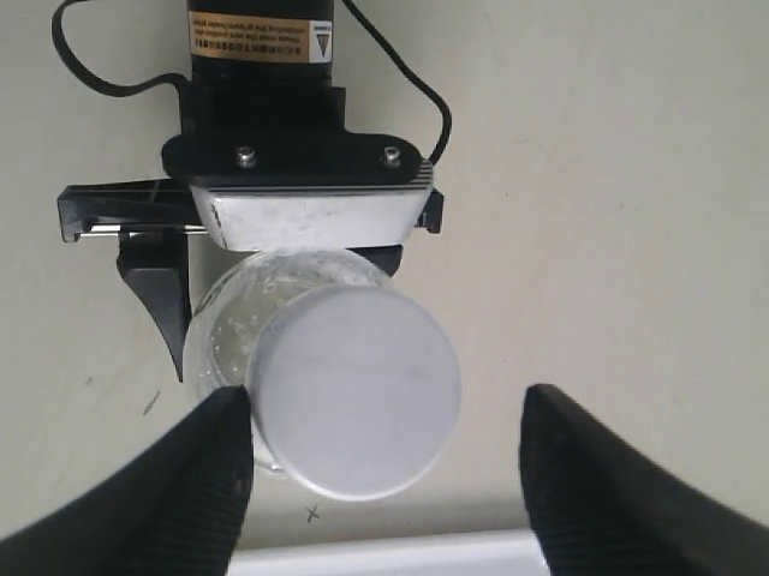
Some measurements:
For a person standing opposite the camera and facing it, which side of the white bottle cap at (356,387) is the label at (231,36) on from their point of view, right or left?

right

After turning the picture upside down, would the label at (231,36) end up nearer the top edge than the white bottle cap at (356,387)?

no

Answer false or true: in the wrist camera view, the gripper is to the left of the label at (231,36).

false

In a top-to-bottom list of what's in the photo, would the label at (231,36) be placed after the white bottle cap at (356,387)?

no

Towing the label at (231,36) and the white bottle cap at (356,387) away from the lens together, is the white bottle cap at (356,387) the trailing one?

yes

